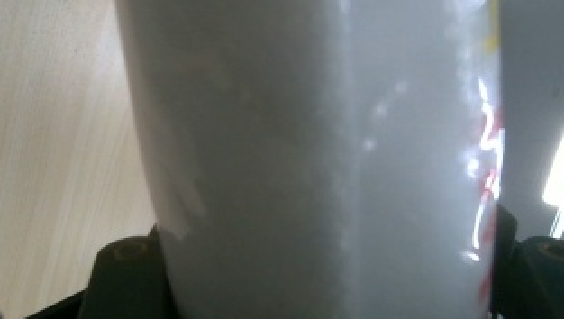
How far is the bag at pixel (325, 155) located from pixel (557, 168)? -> 3.132 meters
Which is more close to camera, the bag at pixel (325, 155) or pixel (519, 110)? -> The bag at pixel (325, 155)
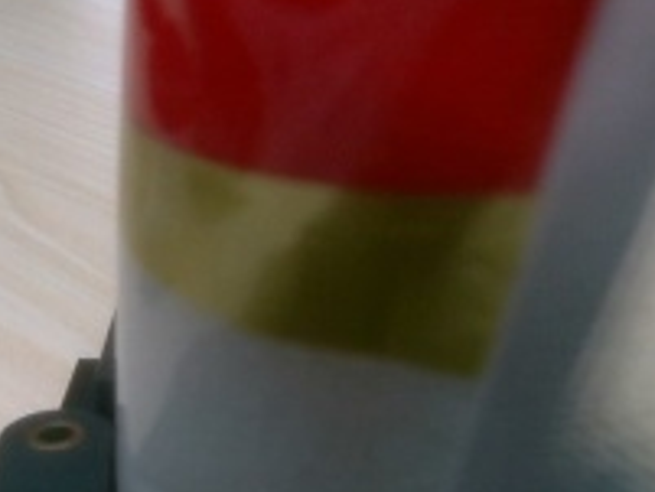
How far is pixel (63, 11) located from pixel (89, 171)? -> 0.217 meters
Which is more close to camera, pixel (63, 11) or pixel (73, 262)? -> Pixel (73, 262)
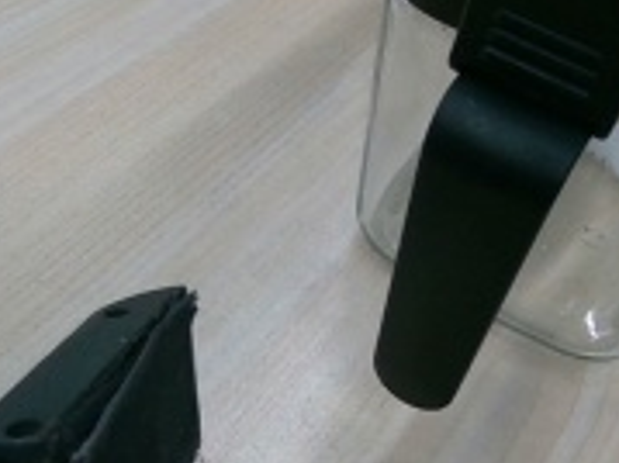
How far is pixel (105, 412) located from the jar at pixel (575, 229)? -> 0.086 meters
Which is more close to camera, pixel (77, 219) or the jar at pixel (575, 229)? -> The jar at pixel (575, 229)
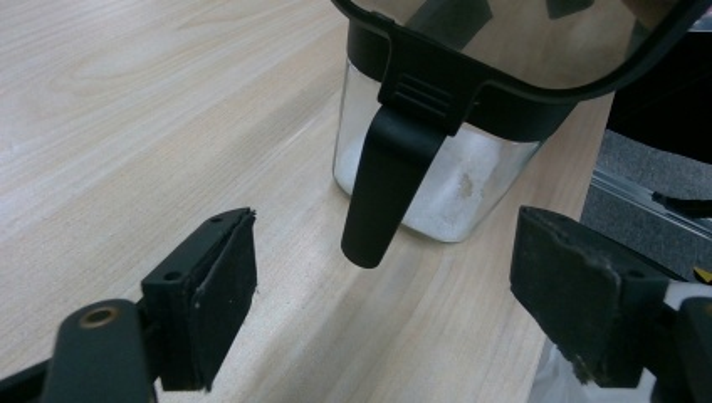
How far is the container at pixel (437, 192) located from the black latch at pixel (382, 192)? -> 0.040 meters
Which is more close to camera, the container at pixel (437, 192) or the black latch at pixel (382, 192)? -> The black latch
